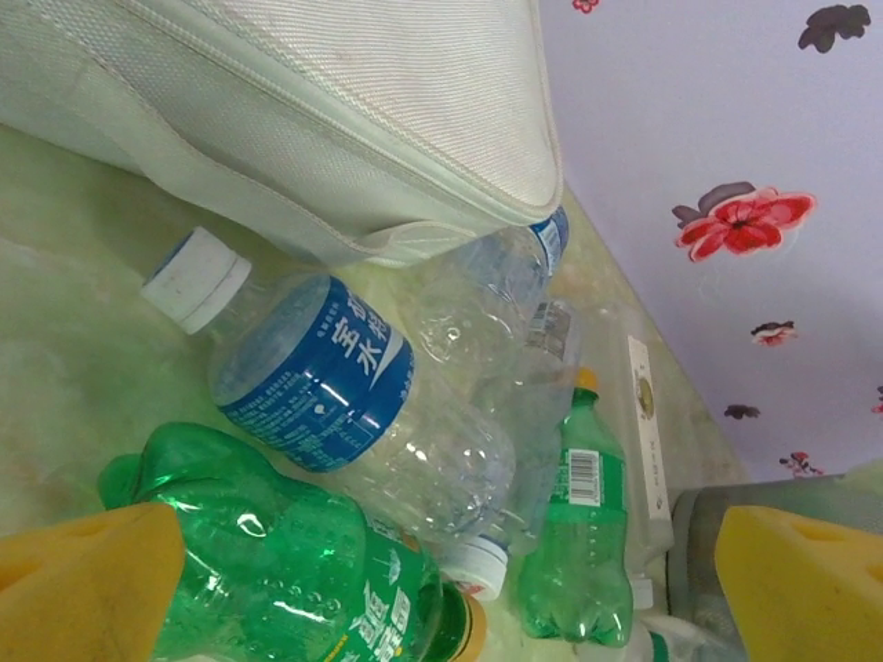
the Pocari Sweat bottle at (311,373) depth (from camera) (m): 0.17
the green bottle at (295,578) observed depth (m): 0.15
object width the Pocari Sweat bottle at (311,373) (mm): 57
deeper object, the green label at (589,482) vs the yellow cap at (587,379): yellow cap
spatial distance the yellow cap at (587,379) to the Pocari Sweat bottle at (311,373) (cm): 23
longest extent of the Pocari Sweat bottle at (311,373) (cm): 16
